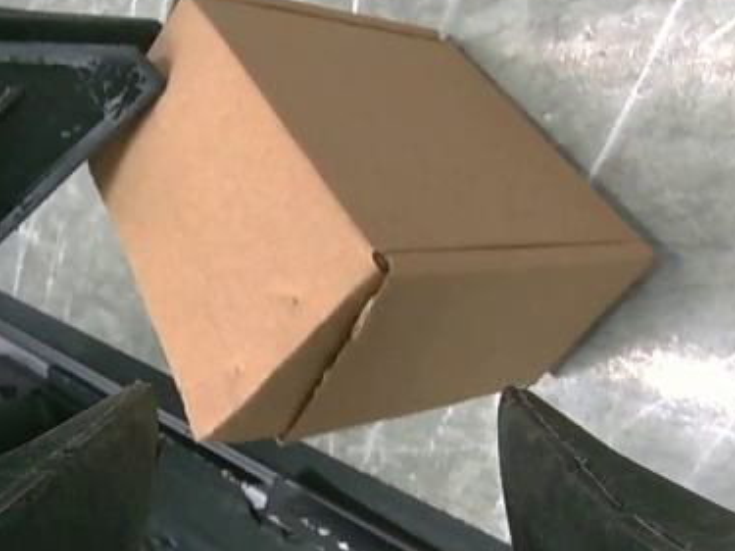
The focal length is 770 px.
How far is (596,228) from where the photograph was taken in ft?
0.695

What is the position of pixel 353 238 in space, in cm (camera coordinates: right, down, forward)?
(-0.3, -0.8, 15.9)

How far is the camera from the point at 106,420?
12.0cm

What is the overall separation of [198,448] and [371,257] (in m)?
0.286

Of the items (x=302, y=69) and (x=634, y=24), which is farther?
(x=634, y=24)

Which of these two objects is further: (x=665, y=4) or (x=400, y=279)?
(x=665, y=4)

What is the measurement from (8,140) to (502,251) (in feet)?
0.447

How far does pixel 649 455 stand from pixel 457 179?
0.355ft

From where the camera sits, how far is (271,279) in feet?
0.563

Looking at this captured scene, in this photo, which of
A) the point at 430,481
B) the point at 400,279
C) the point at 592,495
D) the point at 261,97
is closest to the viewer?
the point at 592,495

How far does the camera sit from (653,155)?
22.9 centimetres

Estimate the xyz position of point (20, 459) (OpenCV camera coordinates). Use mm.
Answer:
(-47, 25, 102)

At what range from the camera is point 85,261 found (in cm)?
48.0

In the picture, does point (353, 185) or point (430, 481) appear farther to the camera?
point (430, 481)

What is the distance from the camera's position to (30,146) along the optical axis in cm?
21.0

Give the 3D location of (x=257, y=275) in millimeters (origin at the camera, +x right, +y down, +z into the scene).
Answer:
(-25, 0, 175)

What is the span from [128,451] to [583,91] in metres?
0.180

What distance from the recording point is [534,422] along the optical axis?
12.1 cm

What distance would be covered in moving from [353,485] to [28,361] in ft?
1.043

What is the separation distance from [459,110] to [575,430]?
134 mm

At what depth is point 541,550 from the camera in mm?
112

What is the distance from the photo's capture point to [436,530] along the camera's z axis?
29.5cm

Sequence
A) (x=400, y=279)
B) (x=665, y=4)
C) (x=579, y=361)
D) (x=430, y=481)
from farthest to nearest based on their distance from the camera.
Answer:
1. (x=430, y=481)
2. (x=579, y=361)
3. (x=665, y=4)
4. (x=400, y=279)
